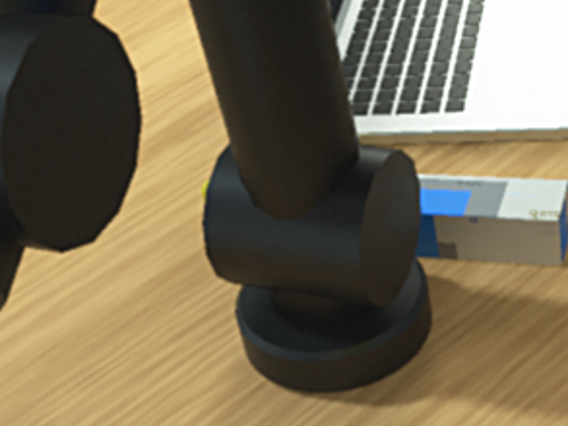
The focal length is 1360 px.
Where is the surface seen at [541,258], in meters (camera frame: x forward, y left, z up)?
(0.896, -0.171, -0.030)

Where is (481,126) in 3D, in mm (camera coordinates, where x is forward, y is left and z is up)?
(1021, -149, 65)

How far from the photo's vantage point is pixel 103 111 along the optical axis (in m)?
0.559

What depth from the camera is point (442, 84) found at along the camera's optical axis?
107.7 centimetres

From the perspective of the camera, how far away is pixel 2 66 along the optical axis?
510 millimetres

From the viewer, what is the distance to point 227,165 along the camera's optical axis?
2.673 feet

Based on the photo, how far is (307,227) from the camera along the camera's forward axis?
0.783 meters

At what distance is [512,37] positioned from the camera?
1117 mm

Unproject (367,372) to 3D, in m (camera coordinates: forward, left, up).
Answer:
(0.828, -0.051, -0.097)

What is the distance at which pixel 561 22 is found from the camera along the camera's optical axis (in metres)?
1.122

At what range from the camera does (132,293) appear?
957 millimetres

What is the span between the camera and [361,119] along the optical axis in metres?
1.060
